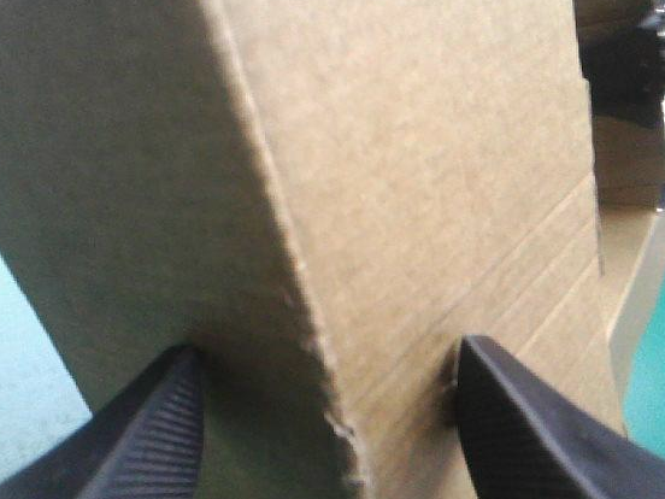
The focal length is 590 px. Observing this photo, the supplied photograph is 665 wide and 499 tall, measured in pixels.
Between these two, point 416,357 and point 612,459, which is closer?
point 612,459

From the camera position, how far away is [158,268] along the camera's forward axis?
0.373 feet

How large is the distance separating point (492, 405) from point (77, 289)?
0.323 feet

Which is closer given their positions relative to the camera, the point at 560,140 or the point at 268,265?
the point at 268,265

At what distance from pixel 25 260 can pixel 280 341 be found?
0.297 ft

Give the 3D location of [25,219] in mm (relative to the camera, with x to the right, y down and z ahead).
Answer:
(-73, -7, 142)

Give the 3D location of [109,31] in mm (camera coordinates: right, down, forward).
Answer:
(-35, -34, 92)

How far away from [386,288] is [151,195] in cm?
4.5

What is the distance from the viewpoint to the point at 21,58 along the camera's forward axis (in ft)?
0.365

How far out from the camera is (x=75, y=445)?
8.2 cm

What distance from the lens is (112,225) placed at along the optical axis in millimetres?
117

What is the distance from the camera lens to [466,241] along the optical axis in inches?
5.01

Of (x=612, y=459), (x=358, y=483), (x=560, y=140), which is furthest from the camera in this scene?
(x=560, y=140)

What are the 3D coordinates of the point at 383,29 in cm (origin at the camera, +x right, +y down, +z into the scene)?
(0.9, -3.8, 10.2)

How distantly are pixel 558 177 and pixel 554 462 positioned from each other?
10.4 cm

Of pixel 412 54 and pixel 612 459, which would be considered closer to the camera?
pixel 612 459

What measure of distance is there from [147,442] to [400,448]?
48 millimetres

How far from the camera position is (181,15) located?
8.1cm

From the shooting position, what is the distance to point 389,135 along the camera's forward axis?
4.13 inches

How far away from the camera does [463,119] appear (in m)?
0.123

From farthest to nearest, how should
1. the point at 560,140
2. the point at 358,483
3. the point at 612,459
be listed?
1. the point at 560,140
2. the point at 358,483
3. the point at 612,459

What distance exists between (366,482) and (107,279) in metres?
0.069

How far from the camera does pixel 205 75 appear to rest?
8.2 centimetres
